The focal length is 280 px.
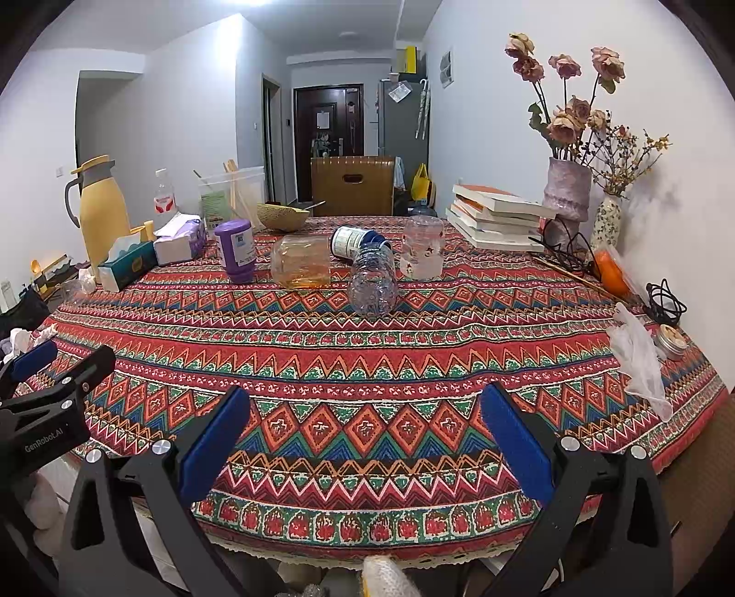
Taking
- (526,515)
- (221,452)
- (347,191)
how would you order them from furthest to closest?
(347,191)
(526,515)
(221,452)

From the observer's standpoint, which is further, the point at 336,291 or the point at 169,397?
the point at 336,291

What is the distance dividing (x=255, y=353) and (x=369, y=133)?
4796 mm

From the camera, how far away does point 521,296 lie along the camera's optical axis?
1.296ft

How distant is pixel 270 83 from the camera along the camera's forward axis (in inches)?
110.23

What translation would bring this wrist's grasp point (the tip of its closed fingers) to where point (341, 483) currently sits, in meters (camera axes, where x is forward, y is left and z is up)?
(0.043, 0.018, -0.091)

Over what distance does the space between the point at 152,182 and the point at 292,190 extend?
2418mm

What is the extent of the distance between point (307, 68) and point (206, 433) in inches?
207.96

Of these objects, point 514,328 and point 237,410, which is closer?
point 237,410

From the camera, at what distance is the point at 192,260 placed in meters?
0.55

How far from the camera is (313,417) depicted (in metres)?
0.22

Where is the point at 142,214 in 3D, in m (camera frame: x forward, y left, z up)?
(2.559, 2.761, 1.108)

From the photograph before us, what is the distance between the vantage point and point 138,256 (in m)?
0.47

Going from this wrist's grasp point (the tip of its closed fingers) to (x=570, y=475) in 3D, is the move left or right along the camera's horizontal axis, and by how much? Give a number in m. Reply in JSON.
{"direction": "right", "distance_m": 0.051}

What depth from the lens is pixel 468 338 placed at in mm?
307

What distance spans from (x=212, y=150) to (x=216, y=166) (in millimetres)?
178

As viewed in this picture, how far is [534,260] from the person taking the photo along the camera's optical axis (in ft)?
1.73

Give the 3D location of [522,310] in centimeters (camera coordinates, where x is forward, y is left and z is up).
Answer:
(36.3, -22.7, -0.9)

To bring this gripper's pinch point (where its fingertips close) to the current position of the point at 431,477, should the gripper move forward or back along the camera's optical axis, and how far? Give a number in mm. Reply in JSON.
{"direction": "forward", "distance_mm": 45}

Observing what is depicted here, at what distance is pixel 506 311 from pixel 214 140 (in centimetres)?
302.9

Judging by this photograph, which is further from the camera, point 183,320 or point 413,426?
point 183,320

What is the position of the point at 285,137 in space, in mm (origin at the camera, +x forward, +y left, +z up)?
(3814, 1265, 2660)

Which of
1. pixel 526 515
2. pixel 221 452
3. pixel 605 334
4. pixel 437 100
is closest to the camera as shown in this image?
pixel 221 452

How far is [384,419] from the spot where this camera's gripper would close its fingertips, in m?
0.11

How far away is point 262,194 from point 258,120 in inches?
117.12

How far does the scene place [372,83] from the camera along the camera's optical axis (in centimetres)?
362.2

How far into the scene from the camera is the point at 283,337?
32.0 cm
